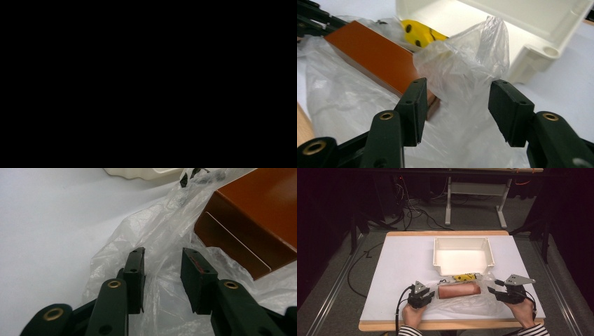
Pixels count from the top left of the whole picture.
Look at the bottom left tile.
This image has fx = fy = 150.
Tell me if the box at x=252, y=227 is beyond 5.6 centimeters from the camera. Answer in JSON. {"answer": true}
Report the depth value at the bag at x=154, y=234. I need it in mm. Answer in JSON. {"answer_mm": 113}
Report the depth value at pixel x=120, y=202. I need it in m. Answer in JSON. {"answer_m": 0.148}
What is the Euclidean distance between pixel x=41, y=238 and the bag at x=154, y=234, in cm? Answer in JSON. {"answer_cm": 8.7}
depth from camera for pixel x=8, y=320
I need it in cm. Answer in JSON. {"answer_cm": 8.5}
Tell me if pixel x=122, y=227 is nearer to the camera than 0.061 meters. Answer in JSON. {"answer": false}
